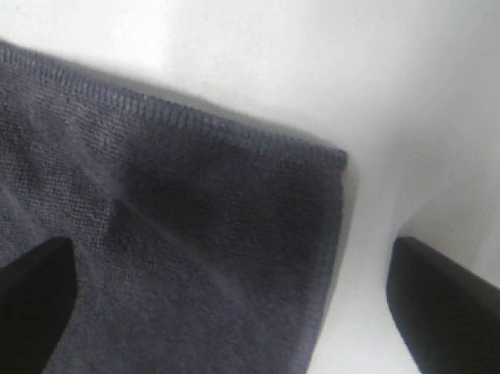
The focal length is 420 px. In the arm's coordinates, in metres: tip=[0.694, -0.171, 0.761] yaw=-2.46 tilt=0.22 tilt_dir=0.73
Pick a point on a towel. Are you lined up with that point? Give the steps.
Towel: at (200, 217)
Spot straight below the gripper: (242, 241)
Error right in the picture ≈ -0.014 m
Error up in the picture ≈ 0.007 m
Picture right, in the arm's axes = (cos(yaw), sin(yaw)) = (cos(-2.46), sin(-2.46)) = (-0.777, -0.630)
Picture up, in the arm's axes = (-sin(yaw), cos(yaw)) = (0.630, -0.777)
Move = error right · picture right + error up · picture up = -0.014 · (-0.777, -0.630) + 0.007 · (0.630, -0.777) = (0.015, 0.003) m
Target = tip + move = (0.694, -0.171) + (0.015, 0.003) = (0.709, -0.168) m
Distance to move = √(0.015² + 0.003²) = 0.015 m
Lined up (within 0.02 m)? 0.015 < 0.02, so yes
